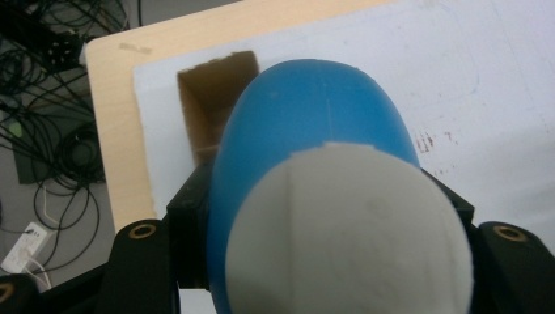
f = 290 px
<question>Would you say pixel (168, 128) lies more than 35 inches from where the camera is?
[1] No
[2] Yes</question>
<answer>1</answer>
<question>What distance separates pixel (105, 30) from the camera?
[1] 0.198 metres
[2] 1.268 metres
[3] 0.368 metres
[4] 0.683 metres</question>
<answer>2</answer>
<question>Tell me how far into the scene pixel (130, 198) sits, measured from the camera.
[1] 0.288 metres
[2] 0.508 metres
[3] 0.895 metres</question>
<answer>2</answer>
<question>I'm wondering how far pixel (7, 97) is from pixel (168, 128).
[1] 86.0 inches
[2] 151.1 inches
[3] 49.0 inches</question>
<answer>3</answer>
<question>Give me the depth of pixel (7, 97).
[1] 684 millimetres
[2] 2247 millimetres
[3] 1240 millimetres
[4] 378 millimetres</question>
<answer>3</answer>
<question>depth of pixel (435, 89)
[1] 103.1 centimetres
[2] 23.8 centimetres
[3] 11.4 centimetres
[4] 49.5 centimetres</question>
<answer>4</answer>
